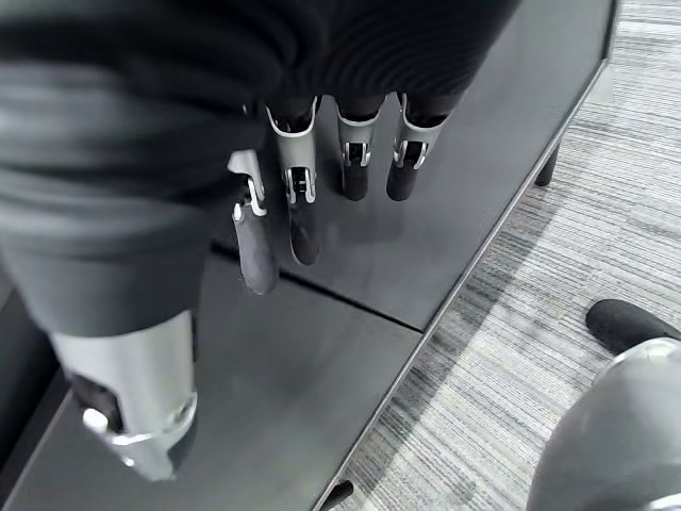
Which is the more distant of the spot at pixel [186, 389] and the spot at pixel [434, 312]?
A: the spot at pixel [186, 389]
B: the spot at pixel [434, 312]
B
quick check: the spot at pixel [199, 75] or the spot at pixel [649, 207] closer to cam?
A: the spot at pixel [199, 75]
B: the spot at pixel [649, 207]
A
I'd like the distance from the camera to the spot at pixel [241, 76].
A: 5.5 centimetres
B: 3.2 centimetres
A
